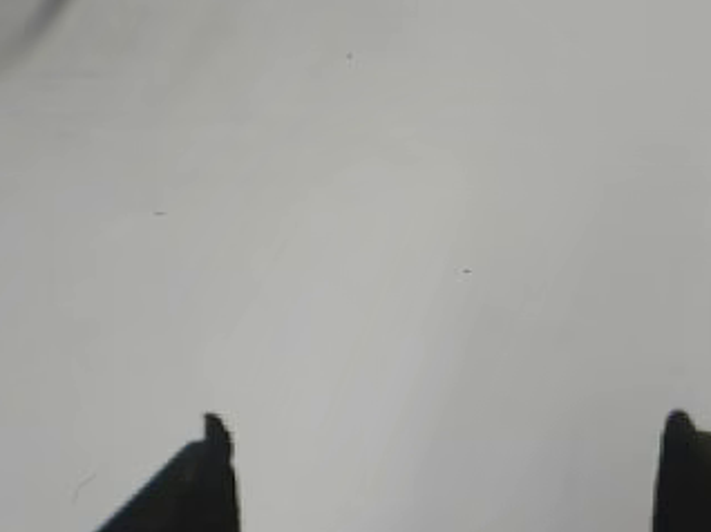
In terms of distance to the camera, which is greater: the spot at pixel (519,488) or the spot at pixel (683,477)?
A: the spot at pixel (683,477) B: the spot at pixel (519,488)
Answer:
B
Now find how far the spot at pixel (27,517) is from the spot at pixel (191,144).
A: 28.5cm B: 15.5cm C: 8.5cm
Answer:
B
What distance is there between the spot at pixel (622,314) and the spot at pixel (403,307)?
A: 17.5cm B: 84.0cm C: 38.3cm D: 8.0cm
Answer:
D
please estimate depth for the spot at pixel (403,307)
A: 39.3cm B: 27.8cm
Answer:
A
